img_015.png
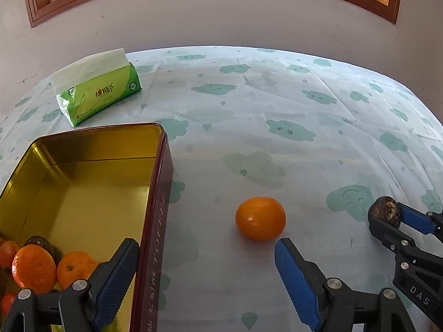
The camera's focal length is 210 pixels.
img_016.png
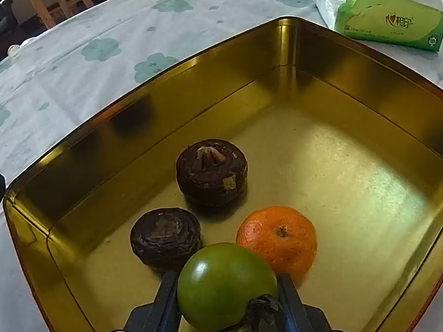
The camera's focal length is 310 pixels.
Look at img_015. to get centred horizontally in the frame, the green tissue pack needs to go right.
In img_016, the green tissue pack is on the right.
